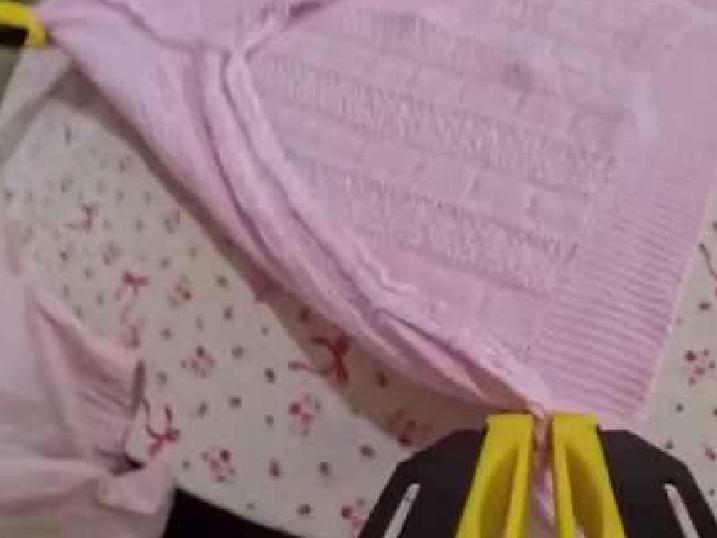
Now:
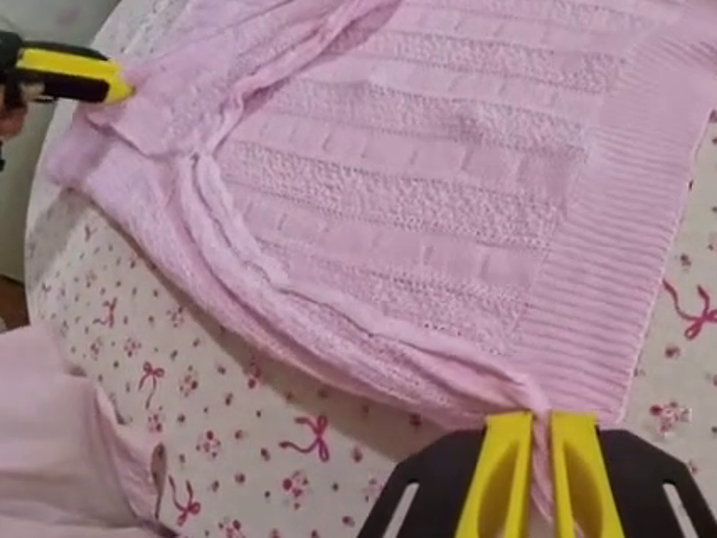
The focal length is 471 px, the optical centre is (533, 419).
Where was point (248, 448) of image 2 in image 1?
[248, 367]
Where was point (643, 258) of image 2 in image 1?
[684, 218]
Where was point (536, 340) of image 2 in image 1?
[583, 278]
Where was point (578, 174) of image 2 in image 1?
[625, 135]
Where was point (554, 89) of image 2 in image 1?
[604, 58]
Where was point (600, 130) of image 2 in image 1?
[645, 101]
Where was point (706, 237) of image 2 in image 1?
out of view
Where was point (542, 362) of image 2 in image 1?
[589, 299]
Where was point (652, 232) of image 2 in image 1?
[690, 198]
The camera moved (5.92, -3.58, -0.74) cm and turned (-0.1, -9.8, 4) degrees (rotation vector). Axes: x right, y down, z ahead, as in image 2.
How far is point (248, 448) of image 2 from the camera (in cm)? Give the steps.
Match in image 1: (248, 367)
Lens distortion: too large to triangulate
Estimated depth ≈ 25.4 cm
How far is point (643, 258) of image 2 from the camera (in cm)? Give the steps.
Match in image 1: (684, 218)
Lens distortion: too large to triangulate
Estimated depth ≈ 23.5 cm
